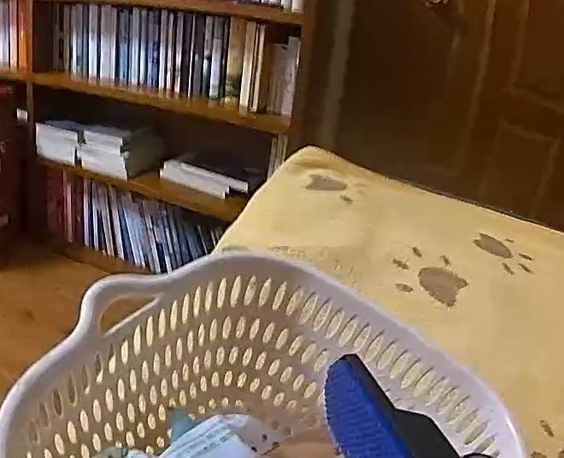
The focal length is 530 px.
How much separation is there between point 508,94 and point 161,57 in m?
0.923

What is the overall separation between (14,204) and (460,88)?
1.370 metres

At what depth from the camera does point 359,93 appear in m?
1.373

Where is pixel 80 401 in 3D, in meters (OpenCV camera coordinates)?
(-0.063, 0.057, 0.156)

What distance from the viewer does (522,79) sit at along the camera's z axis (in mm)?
1217

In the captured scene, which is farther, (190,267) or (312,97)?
(312,97)

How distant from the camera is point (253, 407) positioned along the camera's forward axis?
0.783 feet

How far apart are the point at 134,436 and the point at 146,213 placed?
1361mm

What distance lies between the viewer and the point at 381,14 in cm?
126.6

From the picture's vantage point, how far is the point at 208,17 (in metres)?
1.234

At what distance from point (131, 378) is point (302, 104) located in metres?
1.053

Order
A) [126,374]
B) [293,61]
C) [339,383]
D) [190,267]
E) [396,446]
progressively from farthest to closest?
[293,61] → [190,267] → [126,374] → [339,383] → [396,446]

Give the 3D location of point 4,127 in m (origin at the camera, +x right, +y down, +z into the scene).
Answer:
(-0.811, -0.307, 1.384)

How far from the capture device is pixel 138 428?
189 mm

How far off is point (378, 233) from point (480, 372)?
148 millimetres

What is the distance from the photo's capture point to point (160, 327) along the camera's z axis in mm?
193

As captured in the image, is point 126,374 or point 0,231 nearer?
point 126,374

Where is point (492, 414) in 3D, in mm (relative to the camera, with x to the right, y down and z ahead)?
(93, 76, 201)

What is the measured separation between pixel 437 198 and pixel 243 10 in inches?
32.20

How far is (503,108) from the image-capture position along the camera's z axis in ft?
4.147

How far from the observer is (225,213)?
53.60 inches

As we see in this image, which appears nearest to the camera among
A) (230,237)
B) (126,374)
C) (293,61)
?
(126,374)

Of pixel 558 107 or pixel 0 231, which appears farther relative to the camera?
pixel 0 231
